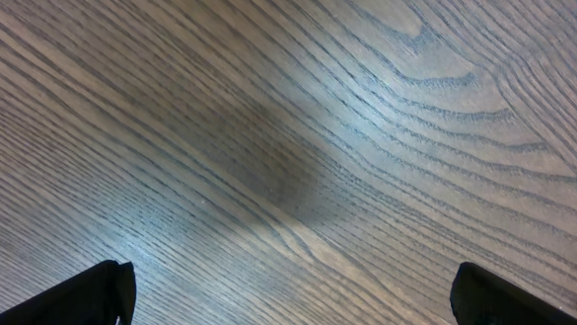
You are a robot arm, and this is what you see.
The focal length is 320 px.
Question: How far does the camera sit from point (500, 153)?
A) 11.7 cm
B) 18.8 cm
Answer: B

Question: what is distance of point (160, 142) to the camera
A) 9.5 cm
B) 5.2 cm
C) 17.3 cm
Answer: C

Question: Farther one, point (391, 254) or point (150, 22)?
A) point (150, 22)
B) point (391, 254)
Answer: B

Question: Report the depth value at point (347, 231).
A) 36.1 cm
B) 19.4 cm
Answer: B

Question: Can you tell if point (476, 180) is more than 10 cm away from the camera?
A) Yes
B) No
Answer: A

Question: How far from the camera would you say point (37, 253) is?
A) 8.9 cm
B) 4.3 cm
C) 18.3 cm
D) 37.7 cm
Answer: C

